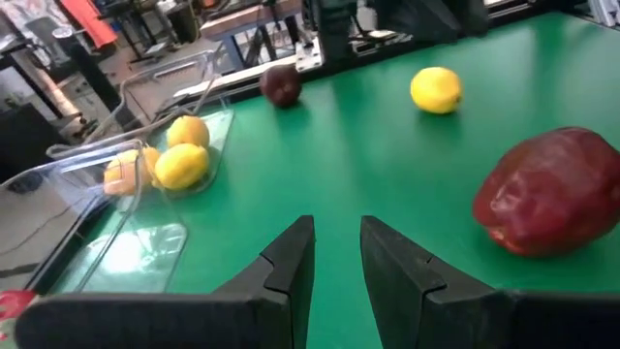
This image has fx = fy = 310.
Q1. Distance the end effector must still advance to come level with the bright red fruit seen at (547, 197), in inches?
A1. 2.8 inches

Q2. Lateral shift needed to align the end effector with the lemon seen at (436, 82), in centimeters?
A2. Right 13.2 centimeters

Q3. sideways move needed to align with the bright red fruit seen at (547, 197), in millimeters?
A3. Right 129 millimeters

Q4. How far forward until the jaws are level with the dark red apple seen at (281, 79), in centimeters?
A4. 40.8 centimeters

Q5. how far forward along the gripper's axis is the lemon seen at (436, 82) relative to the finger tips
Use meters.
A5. 0.281 meters

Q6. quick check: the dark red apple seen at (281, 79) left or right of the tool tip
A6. Left

